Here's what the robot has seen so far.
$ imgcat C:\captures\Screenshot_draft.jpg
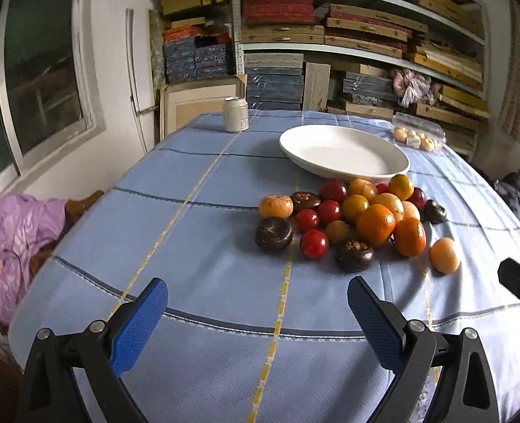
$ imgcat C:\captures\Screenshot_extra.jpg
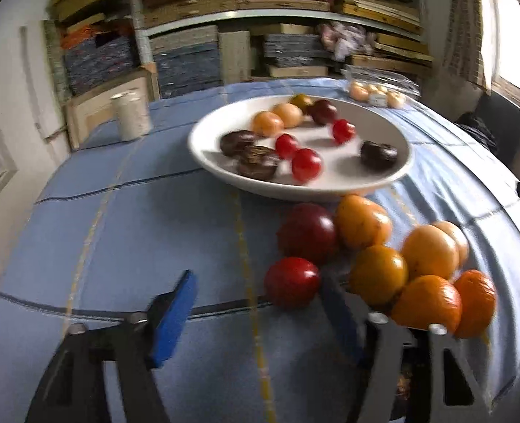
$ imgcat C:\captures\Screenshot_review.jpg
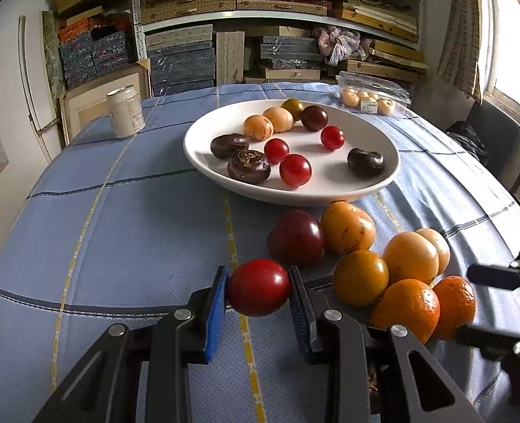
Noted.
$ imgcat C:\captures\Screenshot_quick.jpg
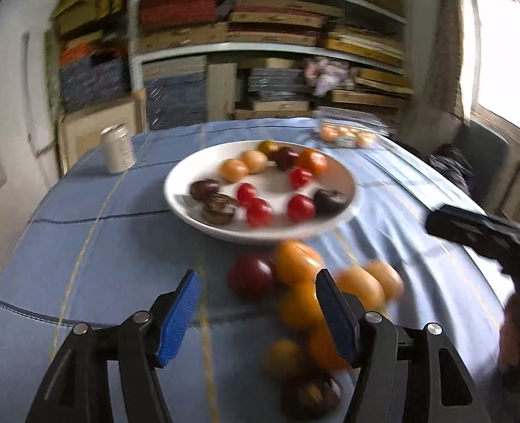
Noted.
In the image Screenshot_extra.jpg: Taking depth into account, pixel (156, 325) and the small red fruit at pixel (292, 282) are 6.9 centimeters apart.
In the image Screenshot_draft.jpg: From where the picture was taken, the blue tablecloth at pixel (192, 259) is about 22.9 centimeters away.
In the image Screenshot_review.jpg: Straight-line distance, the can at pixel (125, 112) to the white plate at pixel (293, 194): 33.0 centimeters.
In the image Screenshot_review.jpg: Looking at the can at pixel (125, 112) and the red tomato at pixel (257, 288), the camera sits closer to the red tomato.
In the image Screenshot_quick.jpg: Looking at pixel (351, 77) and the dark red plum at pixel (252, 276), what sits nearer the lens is the dark red plum at pixel (252, 276).
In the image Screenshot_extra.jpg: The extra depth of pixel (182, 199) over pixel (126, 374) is 16.8 centimeters.
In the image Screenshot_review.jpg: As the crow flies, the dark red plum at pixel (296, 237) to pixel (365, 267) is 4.8 centimeters.
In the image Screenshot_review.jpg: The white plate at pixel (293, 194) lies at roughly 16.1 centimeters from the camera.
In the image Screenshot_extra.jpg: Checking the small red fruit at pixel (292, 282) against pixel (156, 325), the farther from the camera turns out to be the small red fruit at pixel (292, 282).
